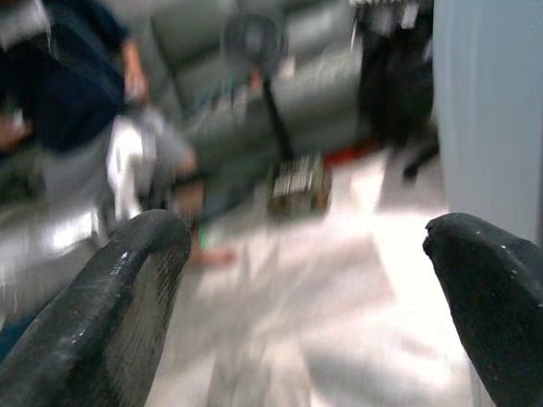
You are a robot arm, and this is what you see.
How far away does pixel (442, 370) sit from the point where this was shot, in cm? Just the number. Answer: 90.0
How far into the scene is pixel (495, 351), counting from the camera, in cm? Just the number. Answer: 7.3
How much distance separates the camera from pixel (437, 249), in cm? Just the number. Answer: 9.5
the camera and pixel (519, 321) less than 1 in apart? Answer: no
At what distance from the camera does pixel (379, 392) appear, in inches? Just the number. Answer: 36.0
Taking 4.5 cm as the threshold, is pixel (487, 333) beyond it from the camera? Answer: yes
